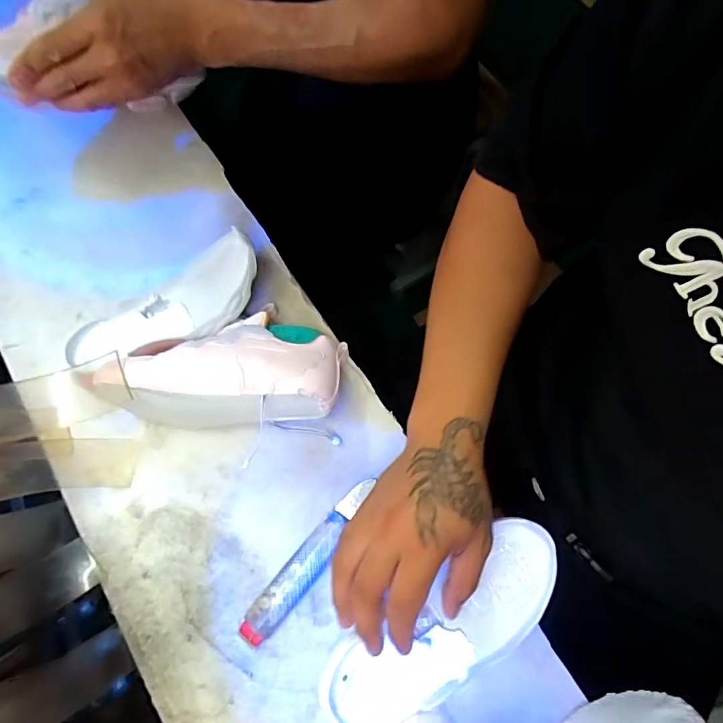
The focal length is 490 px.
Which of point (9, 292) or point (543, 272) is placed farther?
point (9, 292)

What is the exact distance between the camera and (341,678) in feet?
1.231

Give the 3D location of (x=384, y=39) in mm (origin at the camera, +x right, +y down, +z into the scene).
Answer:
(22, -304, 463)

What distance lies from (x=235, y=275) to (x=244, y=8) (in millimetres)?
241

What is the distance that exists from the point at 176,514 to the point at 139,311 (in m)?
0.196

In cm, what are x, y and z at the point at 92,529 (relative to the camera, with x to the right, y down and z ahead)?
(-24.7, 15.4, 45.4)

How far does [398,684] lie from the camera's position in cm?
37.2

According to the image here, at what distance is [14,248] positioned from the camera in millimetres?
552

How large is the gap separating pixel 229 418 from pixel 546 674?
1.128 ft

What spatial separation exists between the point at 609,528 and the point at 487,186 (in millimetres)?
332

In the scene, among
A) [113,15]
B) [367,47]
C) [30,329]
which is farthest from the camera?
[30,329]

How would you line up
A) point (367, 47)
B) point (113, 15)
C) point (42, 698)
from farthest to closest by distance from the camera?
point (367, 47), point (113, 15), point (42, 698)

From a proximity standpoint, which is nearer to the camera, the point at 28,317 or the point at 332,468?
the point at 332,468

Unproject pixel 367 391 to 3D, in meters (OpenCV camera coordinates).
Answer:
(0.007, 0.029, 0.469)

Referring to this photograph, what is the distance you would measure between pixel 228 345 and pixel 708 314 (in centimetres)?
34.7

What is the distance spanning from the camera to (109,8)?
0.413 m

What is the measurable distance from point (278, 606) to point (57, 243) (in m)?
0.457

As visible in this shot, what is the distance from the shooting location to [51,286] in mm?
530

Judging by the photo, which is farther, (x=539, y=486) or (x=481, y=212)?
(x=539, y=486)

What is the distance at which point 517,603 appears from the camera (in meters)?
0.387

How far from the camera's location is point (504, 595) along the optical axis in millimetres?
391

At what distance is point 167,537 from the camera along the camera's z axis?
444mm

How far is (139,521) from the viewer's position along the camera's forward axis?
1.478 feet
